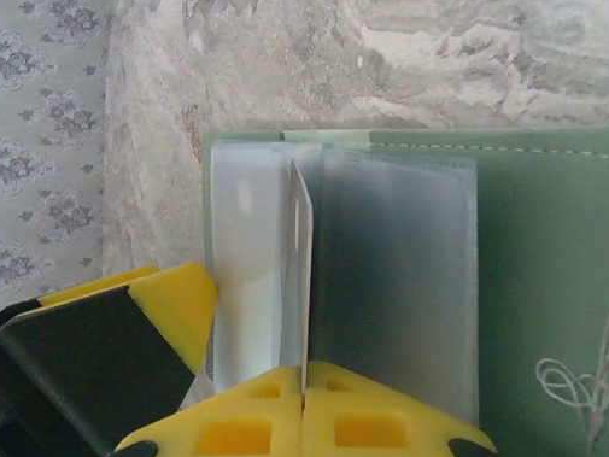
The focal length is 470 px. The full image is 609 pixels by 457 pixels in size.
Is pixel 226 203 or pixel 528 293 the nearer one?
pixel 528 293

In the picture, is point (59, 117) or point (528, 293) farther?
point (59, 117)

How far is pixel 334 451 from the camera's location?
0.062 metres

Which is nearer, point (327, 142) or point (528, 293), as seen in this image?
point (528, 293)

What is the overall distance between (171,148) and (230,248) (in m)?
0.124

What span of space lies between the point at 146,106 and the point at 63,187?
0.943 feet

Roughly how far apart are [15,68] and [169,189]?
0.365 m

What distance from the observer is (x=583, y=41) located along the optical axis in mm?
69

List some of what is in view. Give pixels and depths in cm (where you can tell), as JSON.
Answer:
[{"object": "thin pale sheet", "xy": [300, 235]}, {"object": "card holder", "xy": [561, 235], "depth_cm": 6.9}]

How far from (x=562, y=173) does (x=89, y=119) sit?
57.8cm

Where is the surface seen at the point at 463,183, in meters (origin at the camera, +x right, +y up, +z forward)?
(0.027, 0.008, 0.081)

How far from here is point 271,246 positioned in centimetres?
14.3

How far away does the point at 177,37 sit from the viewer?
256 millimetres

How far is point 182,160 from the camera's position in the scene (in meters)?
0.250

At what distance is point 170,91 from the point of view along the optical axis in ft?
0.885

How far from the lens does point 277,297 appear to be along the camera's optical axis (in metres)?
0.143

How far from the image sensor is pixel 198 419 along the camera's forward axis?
0.071 meters

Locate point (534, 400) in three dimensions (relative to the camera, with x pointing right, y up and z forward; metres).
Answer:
(0.036, -0.027, 0.074)
